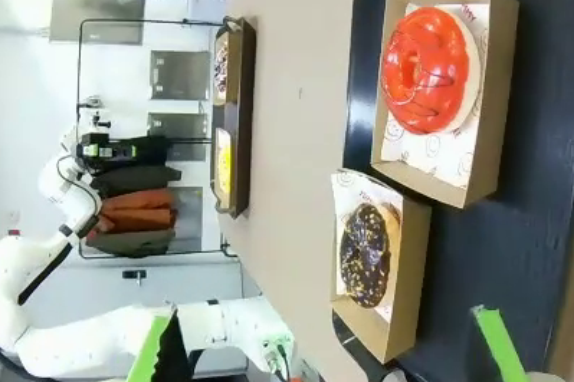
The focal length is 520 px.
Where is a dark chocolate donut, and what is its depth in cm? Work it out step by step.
Pixel: (369, 253)
Opposite edges: (365, 203), (365, 308)
Apparent size = 308 − 203 = 105 px
Actual size ≈ 9.5 cm
Distance = focal length × actual size / apparent size = 520 × 9.5 / 105 = 47.0 cm
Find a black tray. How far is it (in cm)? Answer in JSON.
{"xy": [557, 183], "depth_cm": 28.6}
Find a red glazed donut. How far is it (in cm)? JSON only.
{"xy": [430, 68], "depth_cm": 34.5}
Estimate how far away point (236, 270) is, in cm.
456.4
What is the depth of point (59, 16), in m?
3.955
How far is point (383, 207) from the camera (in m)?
0.430
